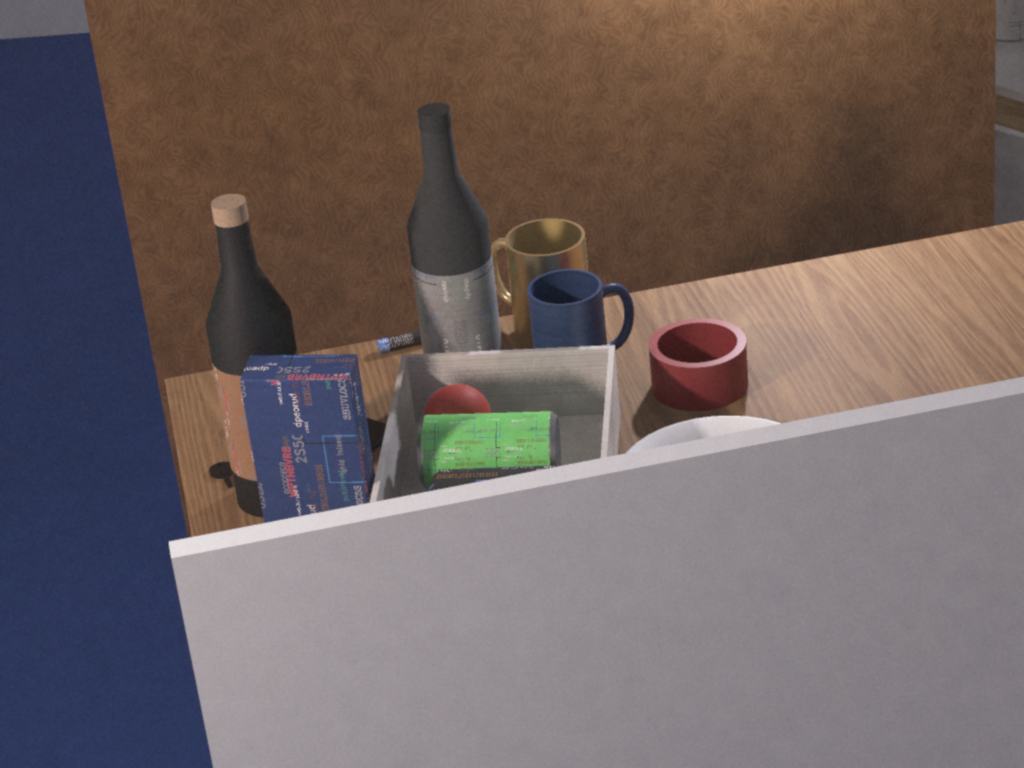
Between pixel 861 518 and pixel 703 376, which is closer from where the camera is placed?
pixel 861 518

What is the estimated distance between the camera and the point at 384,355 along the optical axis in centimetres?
246.0

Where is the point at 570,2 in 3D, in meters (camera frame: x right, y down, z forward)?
(0.062, -0.405, 2.615)

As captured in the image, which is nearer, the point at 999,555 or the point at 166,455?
the point at 999,555

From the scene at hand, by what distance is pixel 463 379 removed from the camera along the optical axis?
231.0 cm

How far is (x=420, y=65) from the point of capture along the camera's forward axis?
2615 millimetres

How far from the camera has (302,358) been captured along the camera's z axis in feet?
6.87

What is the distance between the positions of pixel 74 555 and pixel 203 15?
1.50 metres

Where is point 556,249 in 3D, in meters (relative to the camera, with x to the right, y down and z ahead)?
(0.044, -0.134, 2.453)

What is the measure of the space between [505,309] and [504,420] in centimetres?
62.6

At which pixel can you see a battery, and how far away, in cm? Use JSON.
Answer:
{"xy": [398, 342], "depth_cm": 245.8}

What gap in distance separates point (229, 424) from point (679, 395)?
1.400 feet

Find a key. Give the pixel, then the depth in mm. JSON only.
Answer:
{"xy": [222, 472], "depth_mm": 2293}

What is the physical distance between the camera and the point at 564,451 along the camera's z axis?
227.0cm

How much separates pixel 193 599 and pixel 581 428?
0.72m

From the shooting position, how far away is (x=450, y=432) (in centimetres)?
216.3

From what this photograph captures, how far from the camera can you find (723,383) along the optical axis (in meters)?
2.30

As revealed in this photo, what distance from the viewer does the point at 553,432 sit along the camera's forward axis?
2.16 meters
